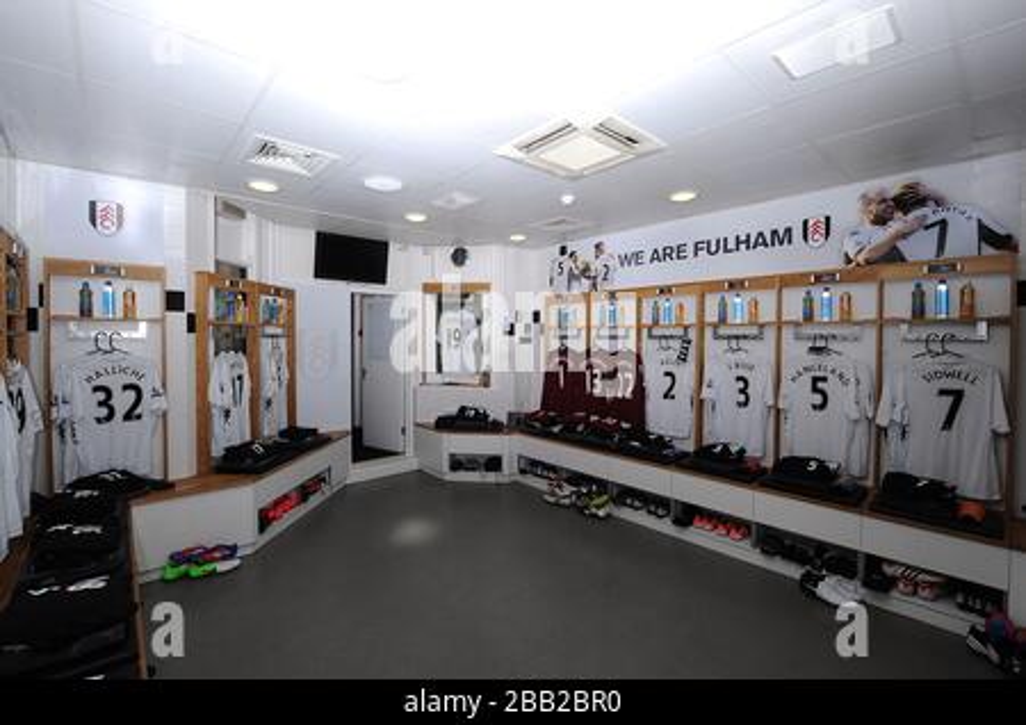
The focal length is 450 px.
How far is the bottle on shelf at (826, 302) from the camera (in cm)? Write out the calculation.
Opposite edges: (826, 287), (826, 321)
Physical size ≈ 25.0 cm
Size in pixels = 321 − 287 = 34 px
Depth = focal length × physical size ÷ size in pixels = 450 × 25.0 ÷ 34 = 330.9 cm
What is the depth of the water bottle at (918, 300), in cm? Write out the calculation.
Opposite edges: (918, 282), (918, 319)
Physical size ≈ 23.8 cm
Size in pixels = 319 − 282 = 37 px
Depth = focal length × physical size ÷ size in pixels = 450 × 23.8 ÷ 37 = 289.5 cm
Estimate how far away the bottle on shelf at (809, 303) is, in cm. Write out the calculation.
Opposite edges: (808, 289), (808, 322)
Physical size ≈ 24.2 cm
Size in pixels = 322 − 289 = 33 px
Depth = focal length × physical size ÷ size in pixels = 450 × 24.2 ÷ 33 = 330.0 cm
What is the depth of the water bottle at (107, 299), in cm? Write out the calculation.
Opposite edges: (107, 280), (108, 318)
Physical size ≈ 25.8 cm
Size in pixels = √((108 − 107)² + (318 − 280)²) = 38 px
Depth = focal length × physical size ÷ size in pixels = 450 × 25.8 ÷ 38 = 305.5 cm
